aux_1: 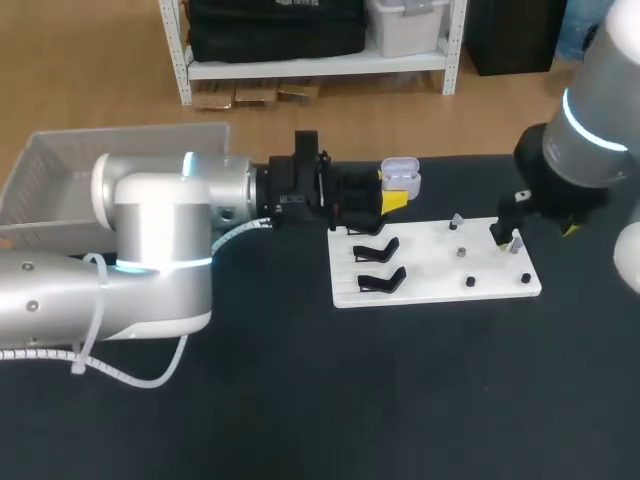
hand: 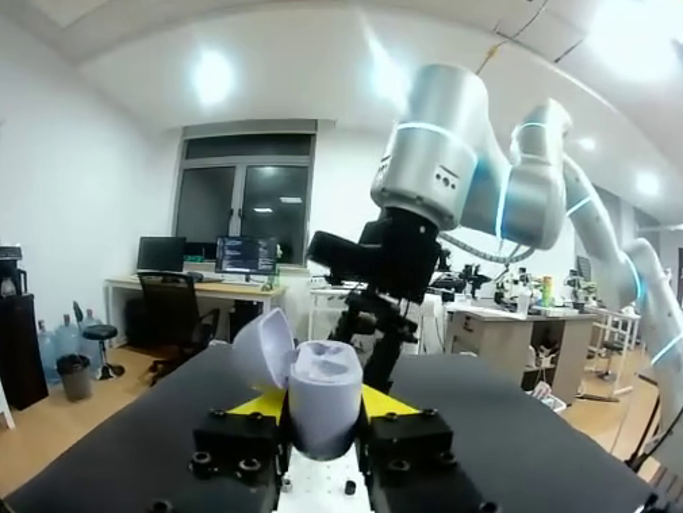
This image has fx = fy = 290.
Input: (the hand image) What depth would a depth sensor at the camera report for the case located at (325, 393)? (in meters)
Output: 0.08 m
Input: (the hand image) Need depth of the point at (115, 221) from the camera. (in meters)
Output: 2.09 m
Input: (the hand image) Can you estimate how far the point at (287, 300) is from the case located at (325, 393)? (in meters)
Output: 2.60 m
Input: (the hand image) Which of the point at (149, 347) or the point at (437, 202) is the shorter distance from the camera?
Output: The point at (437, 202)
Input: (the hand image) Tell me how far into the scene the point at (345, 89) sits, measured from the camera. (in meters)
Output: 2.27 m
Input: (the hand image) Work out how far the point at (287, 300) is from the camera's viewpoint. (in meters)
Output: 2.61 m
